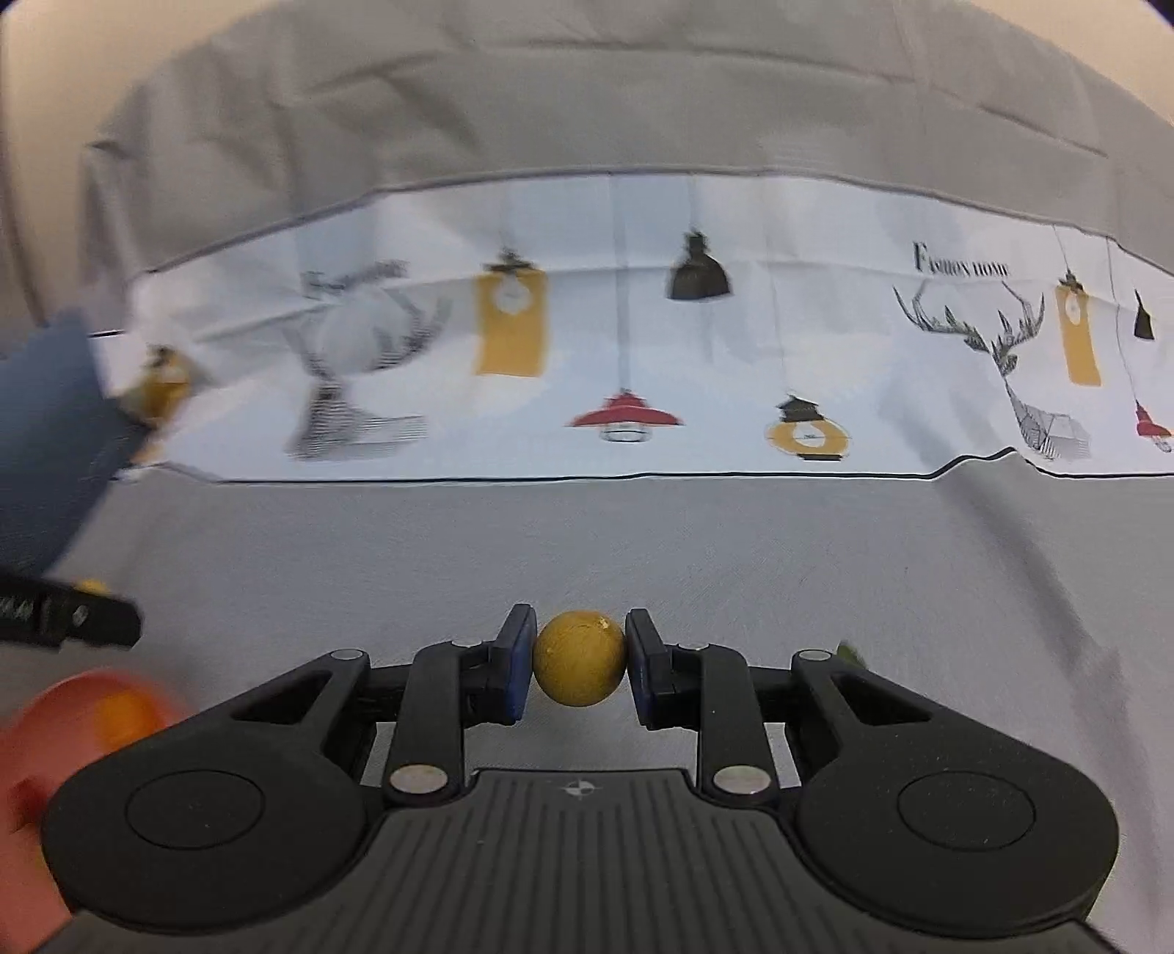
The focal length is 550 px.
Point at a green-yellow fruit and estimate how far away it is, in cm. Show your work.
Position in the image: (580, 657)
Edges: (579, 610), (579, 706)
Span in the image = 706 - 610 = 96 px
True span: about 2.3 cm
Depth = focal length * true span / span in the image = 550 * 2.3 / 96 = 13.2 cm
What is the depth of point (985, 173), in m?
0.39
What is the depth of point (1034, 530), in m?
0.26
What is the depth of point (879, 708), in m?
0.07
